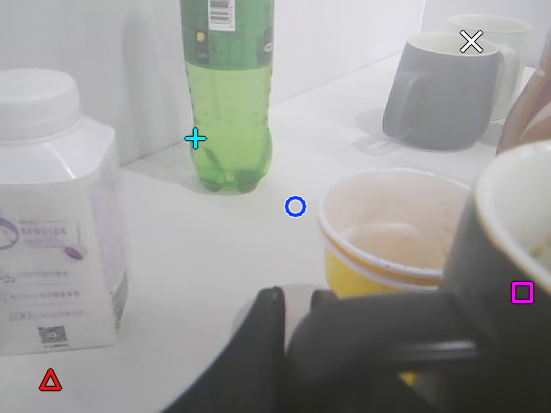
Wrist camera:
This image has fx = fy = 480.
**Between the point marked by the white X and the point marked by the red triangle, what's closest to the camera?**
The point marked by the red triangle is closer to the camera.

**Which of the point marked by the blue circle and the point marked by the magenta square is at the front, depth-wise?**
The point marked by the magenta square is closer.

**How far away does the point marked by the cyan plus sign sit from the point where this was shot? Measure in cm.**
34 centimetres or so.

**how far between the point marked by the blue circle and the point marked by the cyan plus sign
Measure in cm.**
approx 9 centimetres

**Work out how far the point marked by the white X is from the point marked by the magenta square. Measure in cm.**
roughly 43 centimetres

